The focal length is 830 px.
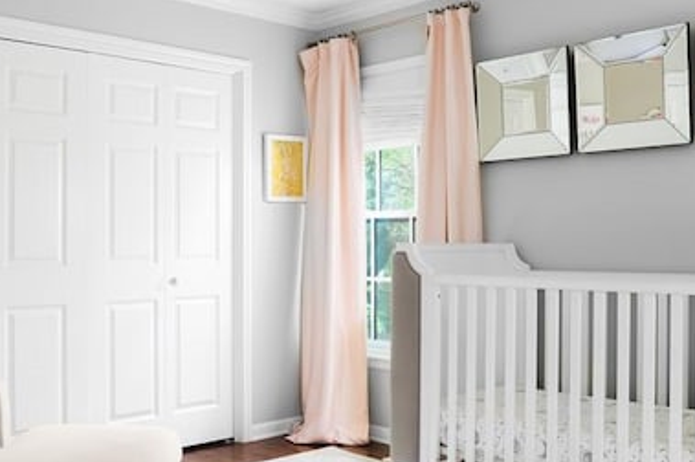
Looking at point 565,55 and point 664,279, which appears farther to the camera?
point 565,55

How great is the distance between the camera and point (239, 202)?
4.42m

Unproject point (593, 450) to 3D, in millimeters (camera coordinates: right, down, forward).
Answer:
(804, 724, 2813)

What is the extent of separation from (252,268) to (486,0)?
180 cm

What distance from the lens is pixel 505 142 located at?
3.84m

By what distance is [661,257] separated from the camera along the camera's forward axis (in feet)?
11.1

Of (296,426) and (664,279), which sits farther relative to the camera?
(296,426)

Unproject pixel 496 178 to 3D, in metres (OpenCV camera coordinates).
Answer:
(0.68, -0.24, 3.93)

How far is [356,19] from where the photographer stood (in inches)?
179

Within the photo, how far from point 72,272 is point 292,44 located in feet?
6.01

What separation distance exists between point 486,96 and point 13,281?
2309mm

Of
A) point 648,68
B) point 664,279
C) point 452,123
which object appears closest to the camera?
point 664,279

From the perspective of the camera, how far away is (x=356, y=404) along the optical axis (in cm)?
441

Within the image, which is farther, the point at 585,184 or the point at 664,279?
the point at 585,184

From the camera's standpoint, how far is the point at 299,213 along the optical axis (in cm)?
472

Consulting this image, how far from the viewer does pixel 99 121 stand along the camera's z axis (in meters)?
3.84

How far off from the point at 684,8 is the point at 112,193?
2580mm

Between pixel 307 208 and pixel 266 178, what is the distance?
30 cm

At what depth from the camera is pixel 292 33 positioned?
4.67m

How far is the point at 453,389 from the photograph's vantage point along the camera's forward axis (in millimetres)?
3211

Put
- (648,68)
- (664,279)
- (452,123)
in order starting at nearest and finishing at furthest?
(664,279) → (648,68) → (452,123)

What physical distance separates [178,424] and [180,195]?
1.18 meters

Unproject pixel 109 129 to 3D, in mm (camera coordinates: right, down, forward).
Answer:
(-1144, -489, 3876)
